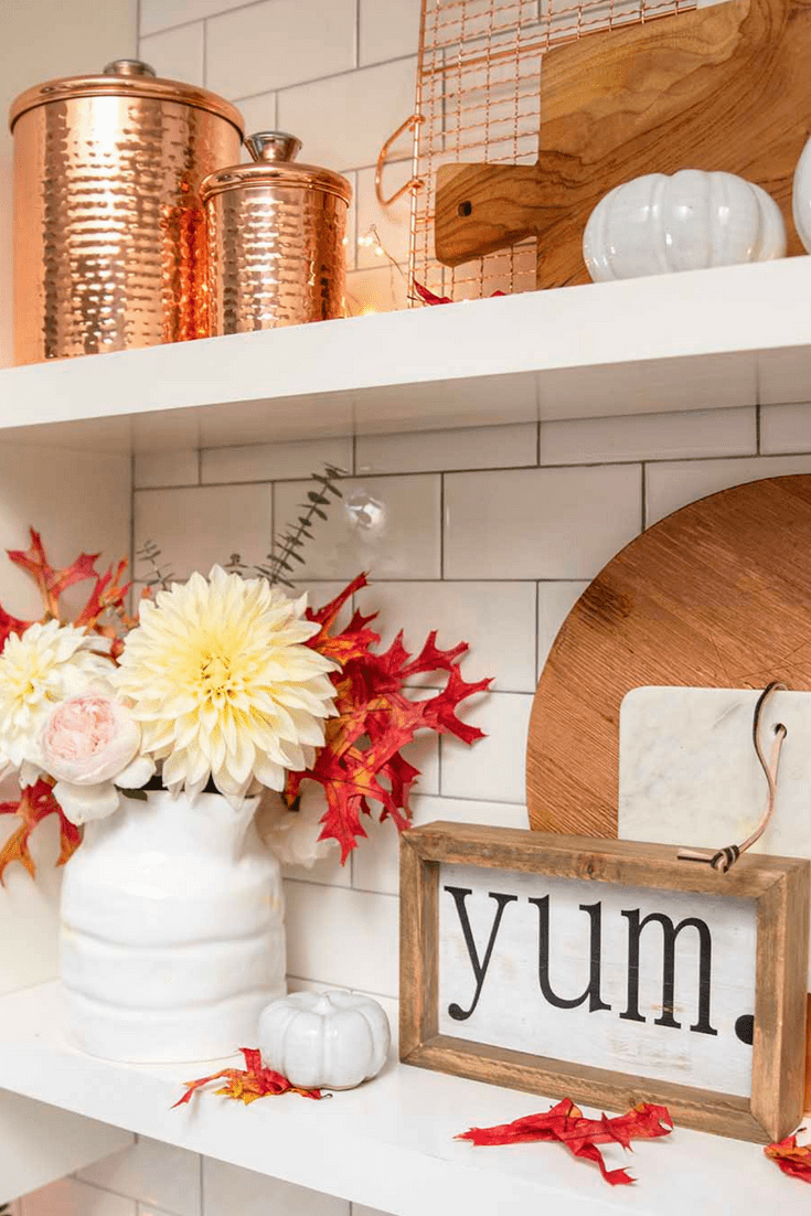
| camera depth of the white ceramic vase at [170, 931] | 1.3 metres |
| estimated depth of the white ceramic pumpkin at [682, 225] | 1.1 metres |
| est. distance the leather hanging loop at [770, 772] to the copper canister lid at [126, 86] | 0.7 metres |
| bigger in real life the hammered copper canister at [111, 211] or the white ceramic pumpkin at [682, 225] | The hammered copper canister |
